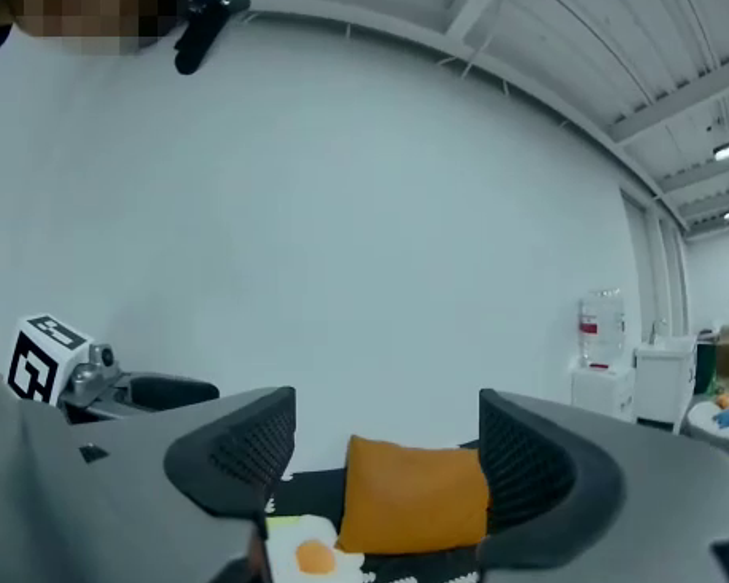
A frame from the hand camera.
Prompt: depth from camera for point (586, 297)
(in m) Answer in a sentence.
Response: In this image, the depth of point (586, 297) is roughly 1.147 metres.

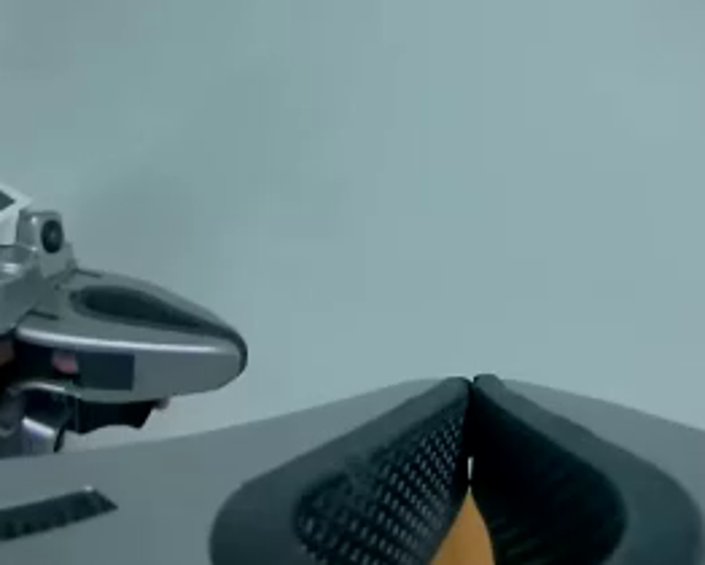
Prompt: depth from camera for point (499, 351)
(in m) Answer in a sentence.
Response: In this image, the depth of point (499, 351) is roughly 0.785 metres.

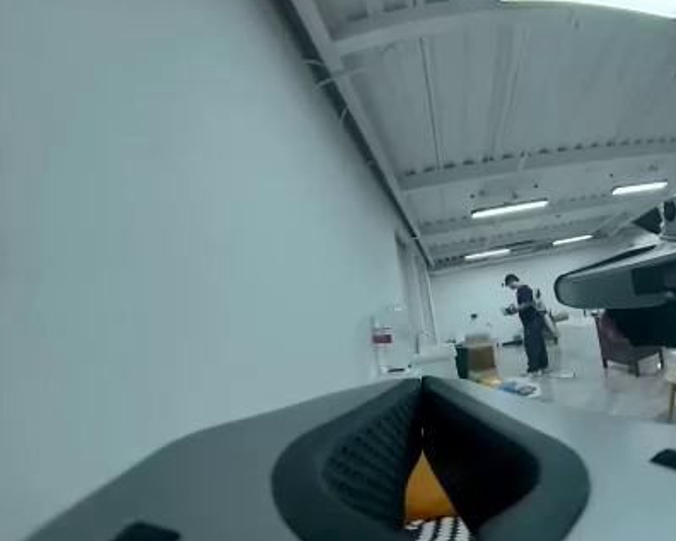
Prompt: depth from camera for point (369, 24)
(in m) Answer in a sentence.
Response: In this image, the depth of point (369, 24) is roughly 1.238 metres.

